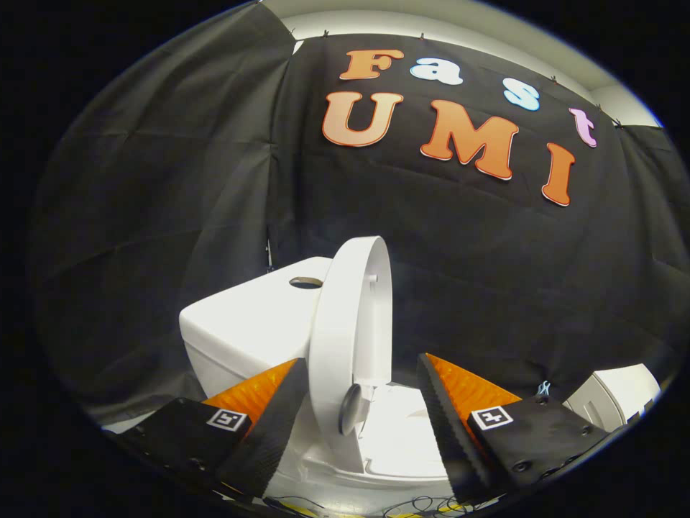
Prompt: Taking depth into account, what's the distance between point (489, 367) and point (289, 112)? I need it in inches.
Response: 73.8

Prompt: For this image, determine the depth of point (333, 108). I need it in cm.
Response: 88.2

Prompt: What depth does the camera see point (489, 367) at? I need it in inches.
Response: 38.0

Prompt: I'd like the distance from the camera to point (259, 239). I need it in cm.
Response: 100.6

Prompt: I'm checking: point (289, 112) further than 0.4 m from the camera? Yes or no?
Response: yes

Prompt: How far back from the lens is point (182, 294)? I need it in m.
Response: 0.690

